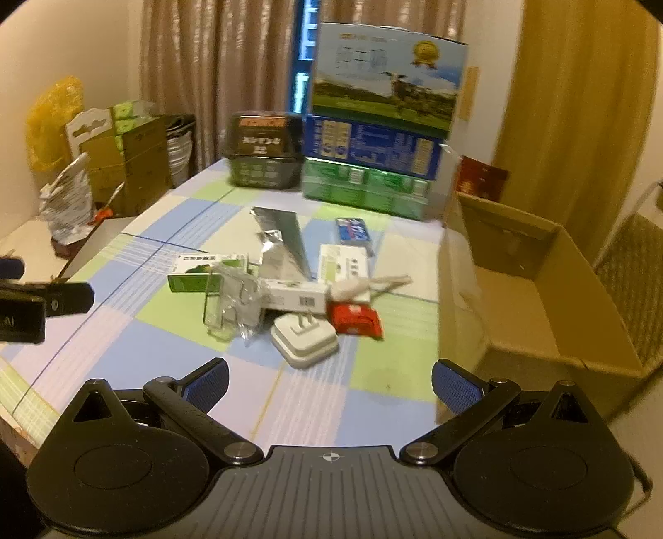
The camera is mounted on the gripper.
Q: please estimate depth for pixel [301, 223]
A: 58.2 centimeters.
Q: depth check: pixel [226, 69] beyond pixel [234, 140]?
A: Yes.
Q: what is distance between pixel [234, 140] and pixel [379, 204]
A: 34.5 centimeters.
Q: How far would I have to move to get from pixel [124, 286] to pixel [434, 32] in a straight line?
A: 161.2 centimeters.
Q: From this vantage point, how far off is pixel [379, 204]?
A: 63.4 centimeters.
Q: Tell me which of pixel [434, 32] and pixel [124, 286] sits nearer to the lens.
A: Pixel [124, 286].
